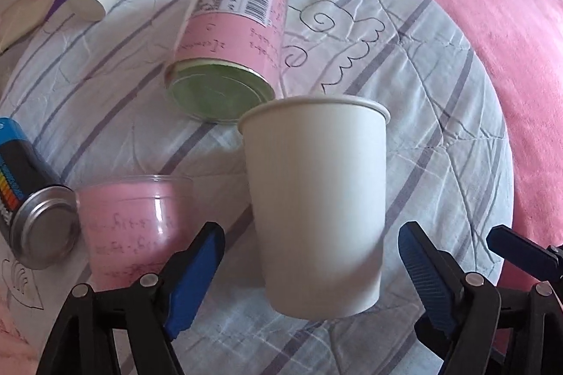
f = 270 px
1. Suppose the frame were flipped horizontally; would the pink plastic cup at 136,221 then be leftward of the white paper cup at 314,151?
no
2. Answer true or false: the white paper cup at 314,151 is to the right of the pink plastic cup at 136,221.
true
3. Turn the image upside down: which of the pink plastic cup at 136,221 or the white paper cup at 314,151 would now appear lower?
the white paper cup
